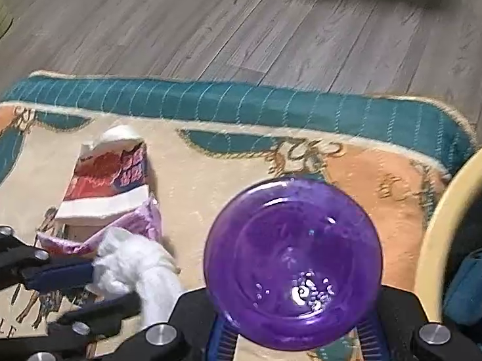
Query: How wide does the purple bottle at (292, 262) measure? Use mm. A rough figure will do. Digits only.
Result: 36
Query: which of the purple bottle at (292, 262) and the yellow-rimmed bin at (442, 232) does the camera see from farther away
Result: yellow-rimmed bin
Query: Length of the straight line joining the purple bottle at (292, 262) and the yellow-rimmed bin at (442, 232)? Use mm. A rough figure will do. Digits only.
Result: 161
